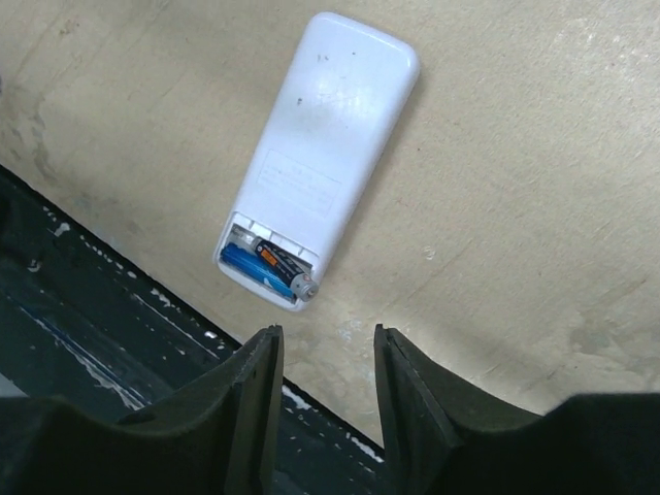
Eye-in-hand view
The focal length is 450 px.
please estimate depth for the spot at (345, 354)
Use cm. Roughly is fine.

23 cm

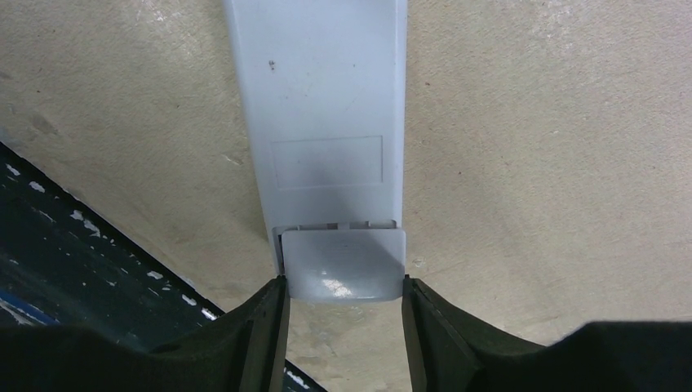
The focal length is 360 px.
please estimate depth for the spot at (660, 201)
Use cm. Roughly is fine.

16 cm

